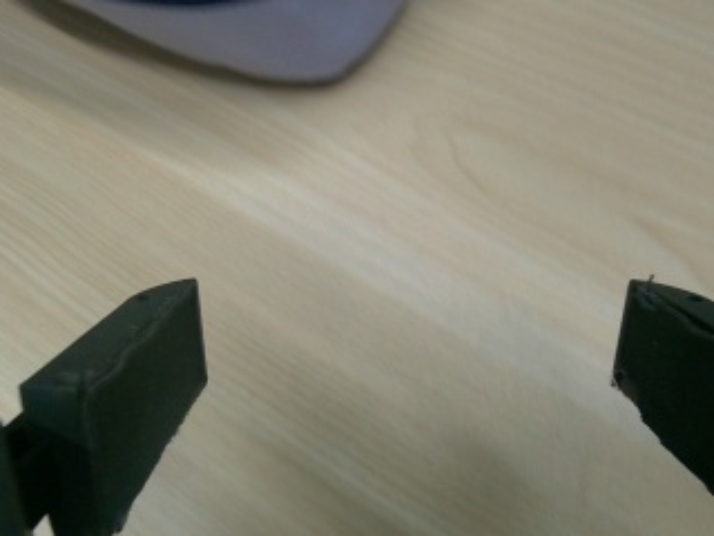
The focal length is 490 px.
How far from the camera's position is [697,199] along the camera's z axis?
165 mm

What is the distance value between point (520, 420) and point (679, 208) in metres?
0.10

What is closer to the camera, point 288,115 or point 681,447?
point 681,447

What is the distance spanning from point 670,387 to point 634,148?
5.01 inches

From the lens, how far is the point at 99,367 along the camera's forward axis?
0.06 m

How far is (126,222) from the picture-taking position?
0.15 meters

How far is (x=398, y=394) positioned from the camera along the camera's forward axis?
0.430 ft

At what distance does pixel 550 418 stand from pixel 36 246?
15.9cm

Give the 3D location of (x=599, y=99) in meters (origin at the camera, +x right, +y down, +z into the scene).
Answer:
(0.095, -0.066, 0.187)

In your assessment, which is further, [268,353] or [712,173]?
[712,173]

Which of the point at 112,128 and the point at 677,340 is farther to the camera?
the point at 112,128

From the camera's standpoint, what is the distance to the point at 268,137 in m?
0.17

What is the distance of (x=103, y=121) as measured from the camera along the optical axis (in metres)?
0.17

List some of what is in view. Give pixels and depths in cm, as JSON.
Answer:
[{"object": "case", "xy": [253, 39], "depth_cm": 15.7}]

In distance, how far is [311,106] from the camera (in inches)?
7.14

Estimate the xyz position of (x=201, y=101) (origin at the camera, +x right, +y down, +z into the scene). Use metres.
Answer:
(-0.057, -0.062, 0.181)

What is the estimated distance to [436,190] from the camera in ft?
0.54

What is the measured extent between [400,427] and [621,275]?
85mm
